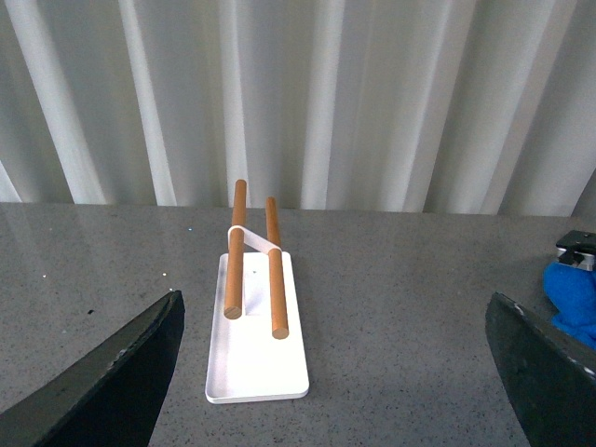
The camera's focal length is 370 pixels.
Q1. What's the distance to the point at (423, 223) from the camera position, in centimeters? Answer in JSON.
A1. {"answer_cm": 71.6}

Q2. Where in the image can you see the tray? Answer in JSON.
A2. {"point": [258, 368]}

